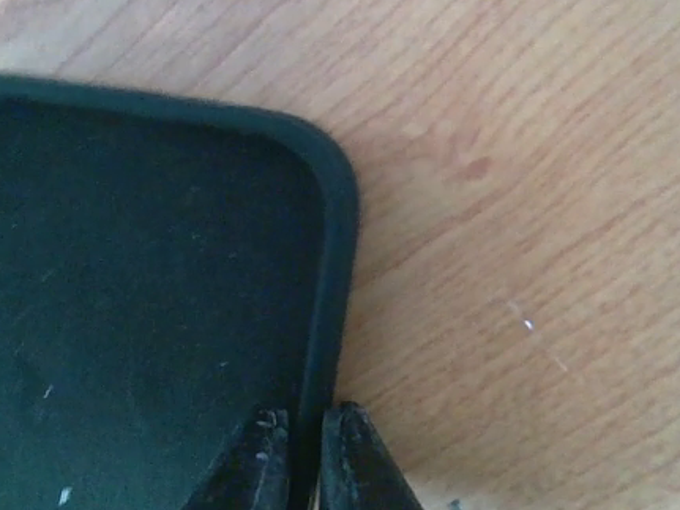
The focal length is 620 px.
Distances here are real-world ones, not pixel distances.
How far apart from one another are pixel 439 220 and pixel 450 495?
42 millimetres

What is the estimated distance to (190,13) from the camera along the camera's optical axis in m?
0.097

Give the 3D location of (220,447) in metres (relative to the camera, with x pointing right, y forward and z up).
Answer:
(-0.020, 0.102, -0.031)

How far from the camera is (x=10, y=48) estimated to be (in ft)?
0.364

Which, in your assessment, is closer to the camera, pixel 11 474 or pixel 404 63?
pixel 404 63

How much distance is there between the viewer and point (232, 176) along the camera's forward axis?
0.094 m

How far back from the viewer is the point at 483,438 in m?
0.093

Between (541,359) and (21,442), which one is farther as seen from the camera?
(21,442)

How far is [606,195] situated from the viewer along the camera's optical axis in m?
0.082

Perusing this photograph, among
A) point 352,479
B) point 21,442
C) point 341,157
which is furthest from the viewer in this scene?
point 21,442

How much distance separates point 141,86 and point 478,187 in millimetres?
59

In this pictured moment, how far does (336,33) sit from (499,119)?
2.7 centimetres

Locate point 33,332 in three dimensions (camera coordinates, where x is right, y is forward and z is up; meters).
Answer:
(-0.057, 0.113, -0.015)

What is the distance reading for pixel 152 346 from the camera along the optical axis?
0.339ft

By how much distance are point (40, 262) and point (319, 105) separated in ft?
0.196

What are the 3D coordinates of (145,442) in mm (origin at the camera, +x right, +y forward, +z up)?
(-34, 107, -32)

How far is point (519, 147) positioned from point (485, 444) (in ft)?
0.142

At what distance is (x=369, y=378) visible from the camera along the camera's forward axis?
0.320 ft

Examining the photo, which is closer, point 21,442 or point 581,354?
point 581,354

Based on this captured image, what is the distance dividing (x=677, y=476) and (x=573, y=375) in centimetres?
1.8

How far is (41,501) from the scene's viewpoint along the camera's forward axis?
4.69 inches

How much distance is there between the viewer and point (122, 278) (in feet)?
0.339

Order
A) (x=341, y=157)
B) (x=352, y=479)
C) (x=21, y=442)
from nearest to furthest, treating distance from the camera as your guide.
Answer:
(x=352, y=479)
(x=341, y=157)
(x=21, y=442)
